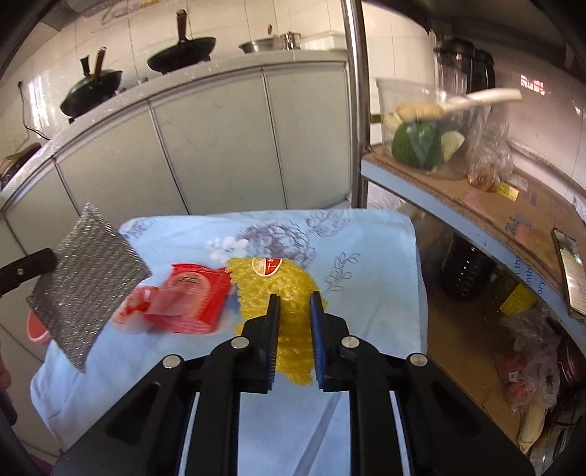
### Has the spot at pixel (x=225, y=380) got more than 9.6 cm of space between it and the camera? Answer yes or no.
No

